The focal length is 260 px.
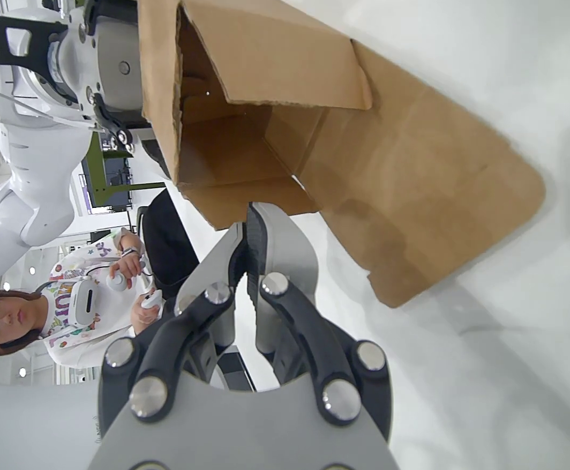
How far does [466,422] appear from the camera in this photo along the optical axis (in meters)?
0.12

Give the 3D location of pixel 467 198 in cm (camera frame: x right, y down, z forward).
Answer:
(6.6, -1.3, 9.6)

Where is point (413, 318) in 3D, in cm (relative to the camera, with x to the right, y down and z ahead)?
(6.0, 3.9, 12.7)

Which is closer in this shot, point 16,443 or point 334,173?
point 334,173

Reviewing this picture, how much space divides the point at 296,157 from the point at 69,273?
3.206ft

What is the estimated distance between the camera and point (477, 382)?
0.355 ft

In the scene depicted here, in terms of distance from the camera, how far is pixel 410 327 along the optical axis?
0.13m

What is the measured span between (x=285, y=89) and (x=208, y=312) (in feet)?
0.27

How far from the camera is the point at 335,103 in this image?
10.5 centimetres

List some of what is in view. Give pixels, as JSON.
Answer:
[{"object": "carton", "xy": [263, 110]}]

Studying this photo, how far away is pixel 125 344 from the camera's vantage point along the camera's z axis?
67 mm

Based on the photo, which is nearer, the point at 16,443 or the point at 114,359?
the point at 114,359

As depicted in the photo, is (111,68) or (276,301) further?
(111,68)

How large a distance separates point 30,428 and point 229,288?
46.3cm

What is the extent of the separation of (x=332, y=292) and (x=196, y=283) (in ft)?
0.35

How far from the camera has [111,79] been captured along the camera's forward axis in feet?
0.48

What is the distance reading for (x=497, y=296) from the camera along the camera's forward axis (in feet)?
0.32

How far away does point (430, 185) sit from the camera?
106mm
